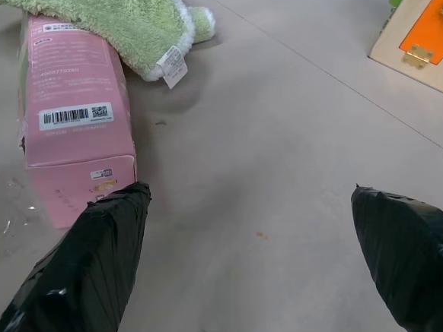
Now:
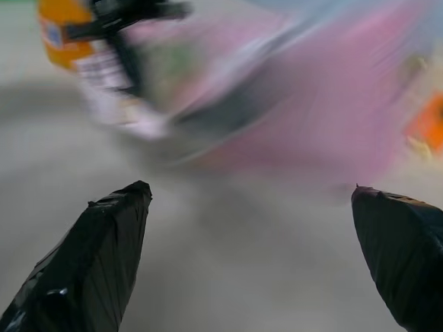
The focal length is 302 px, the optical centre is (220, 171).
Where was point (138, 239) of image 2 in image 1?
on the gripper
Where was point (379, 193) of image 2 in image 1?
on the gripper
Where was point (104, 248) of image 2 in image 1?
on the gripper
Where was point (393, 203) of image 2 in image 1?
on the gripper
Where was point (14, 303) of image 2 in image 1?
on the gripper
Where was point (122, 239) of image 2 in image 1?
on the gripper
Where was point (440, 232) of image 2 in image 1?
on the gripper
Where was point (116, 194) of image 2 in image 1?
on the gripper
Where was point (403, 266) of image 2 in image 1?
on the gripper
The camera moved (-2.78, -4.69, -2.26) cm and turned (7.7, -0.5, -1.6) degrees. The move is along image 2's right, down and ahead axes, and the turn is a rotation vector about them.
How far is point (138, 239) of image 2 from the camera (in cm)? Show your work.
Same point in image 1: it moves with the camera, so can't triangulate
Depth by eye: about 9.2 cm
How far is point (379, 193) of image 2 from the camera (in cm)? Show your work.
Same point in image 1: it moves with the camera, so can't triangulate
Depth by eye: about 8.9 cm
